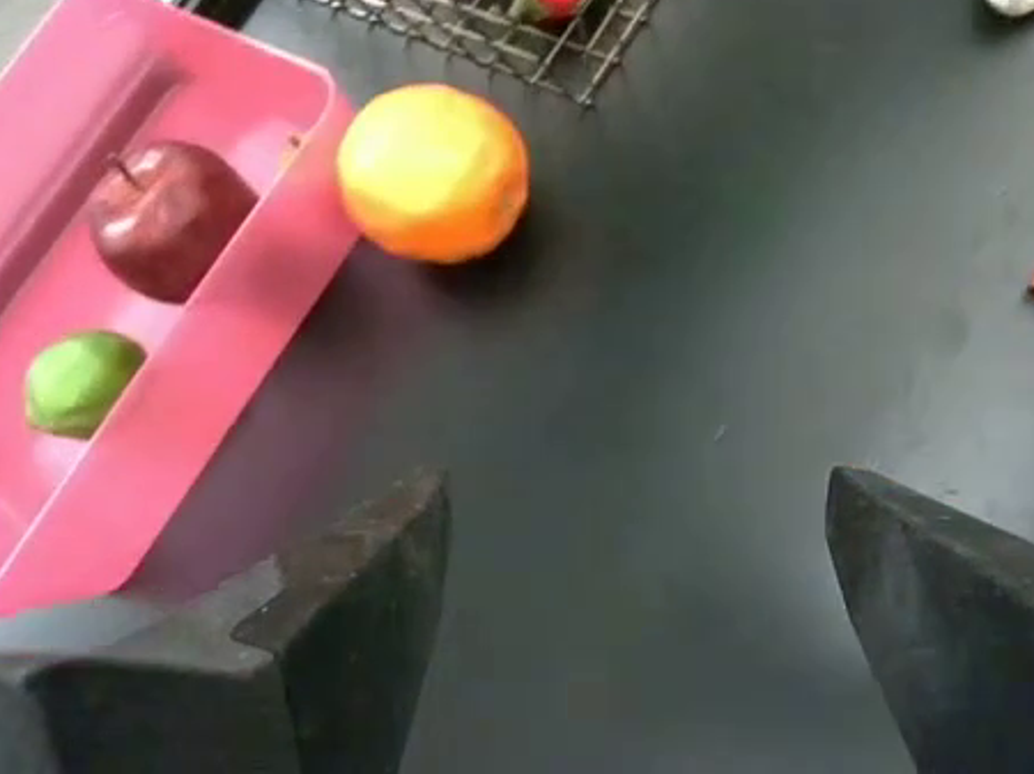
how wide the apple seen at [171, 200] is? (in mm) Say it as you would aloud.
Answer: fifty-seven millimetres
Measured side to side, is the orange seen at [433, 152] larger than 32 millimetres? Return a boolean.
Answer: true
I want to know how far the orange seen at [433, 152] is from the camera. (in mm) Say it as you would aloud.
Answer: two hundred seventy-nine millimetres
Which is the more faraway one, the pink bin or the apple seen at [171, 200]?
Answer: the pink bin
